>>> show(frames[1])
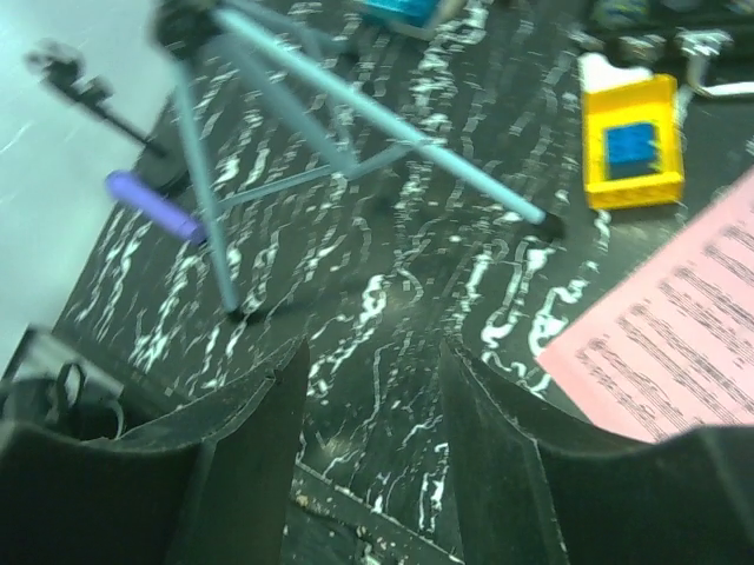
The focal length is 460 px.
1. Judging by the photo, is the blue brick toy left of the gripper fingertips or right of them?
right
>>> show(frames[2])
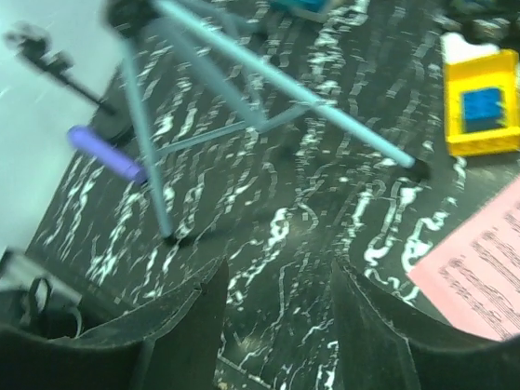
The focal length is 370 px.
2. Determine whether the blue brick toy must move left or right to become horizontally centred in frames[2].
left
